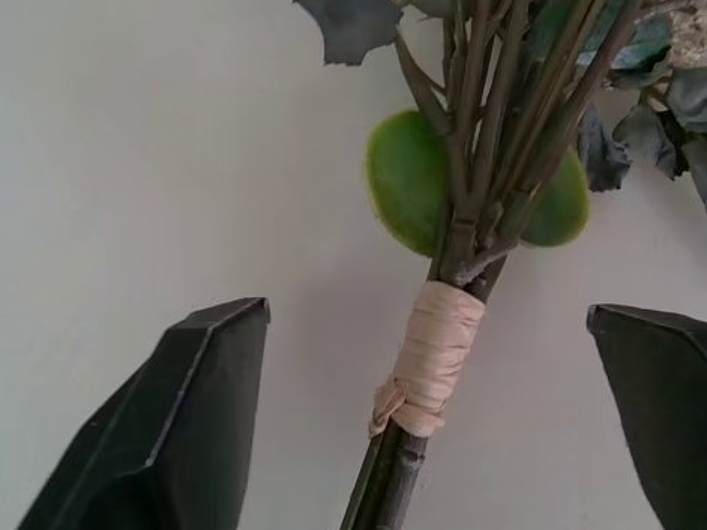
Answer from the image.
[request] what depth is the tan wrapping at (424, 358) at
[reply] Maybe 10.3 cm.
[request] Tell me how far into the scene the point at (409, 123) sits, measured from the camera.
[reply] Close to 11.4 cm.
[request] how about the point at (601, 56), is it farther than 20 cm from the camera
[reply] nope
